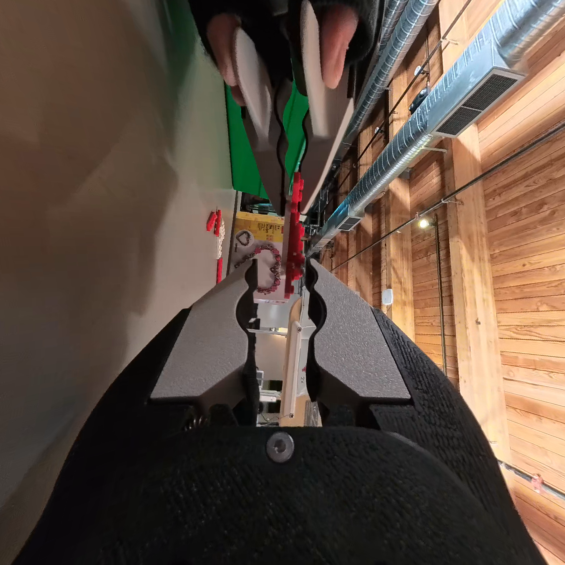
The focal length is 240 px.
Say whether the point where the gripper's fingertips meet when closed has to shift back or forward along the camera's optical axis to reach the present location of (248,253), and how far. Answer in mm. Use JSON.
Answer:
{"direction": "forward", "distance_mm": 394}

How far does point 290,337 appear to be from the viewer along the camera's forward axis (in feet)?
1.727

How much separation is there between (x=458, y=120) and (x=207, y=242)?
318.0 centimetres

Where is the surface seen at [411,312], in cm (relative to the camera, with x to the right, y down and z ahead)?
(202.2, 46.4, 371.5)

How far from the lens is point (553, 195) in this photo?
211.8 cm

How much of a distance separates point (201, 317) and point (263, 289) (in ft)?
1.444

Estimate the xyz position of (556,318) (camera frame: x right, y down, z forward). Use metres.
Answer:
(2.328, 0.304, 2.013)

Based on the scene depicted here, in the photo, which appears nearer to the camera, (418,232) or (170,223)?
(170,223)

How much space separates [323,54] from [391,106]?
5624 millimetres

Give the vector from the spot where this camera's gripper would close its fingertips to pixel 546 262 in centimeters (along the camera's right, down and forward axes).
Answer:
(235.7, -16.4, 196.7)

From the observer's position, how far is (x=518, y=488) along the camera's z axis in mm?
2151

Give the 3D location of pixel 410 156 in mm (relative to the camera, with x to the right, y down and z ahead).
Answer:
(1635, -1612, 3031)

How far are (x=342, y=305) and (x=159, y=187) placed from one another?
0.342ft

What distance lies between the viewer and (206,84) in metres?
0.188

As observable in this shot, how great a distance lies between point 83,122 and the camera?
0.063 meters

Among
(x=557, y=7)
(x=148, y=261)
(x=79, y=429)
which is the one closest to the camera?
(x=79, y=429)

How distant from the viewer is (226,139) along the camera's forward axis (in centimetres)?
32.0

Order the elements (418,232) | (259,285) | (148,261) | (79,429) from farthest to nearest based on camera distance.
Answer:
(418,232), (259,285), (148,261), (79,429)

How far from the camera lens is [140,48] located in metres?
0.088

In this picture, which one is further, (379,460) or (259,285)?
(259,285)

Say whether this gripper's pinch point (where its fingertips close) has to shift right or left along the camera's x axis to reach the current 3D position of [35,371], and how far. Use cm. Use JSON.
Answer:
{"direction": "left", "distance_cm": 5.8}

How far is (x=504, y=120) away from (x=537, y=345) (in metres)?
2.409

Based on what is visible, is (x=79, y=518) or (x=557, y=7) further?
(x=557, y=7)

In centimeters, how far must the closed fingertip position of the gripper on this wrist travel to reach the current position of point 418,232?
433.3

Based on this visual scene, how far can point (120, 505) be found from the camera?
42mm

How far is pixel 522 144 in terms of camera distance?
2421mm

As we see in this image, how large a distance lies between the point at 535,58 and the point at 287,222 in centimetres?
404.8
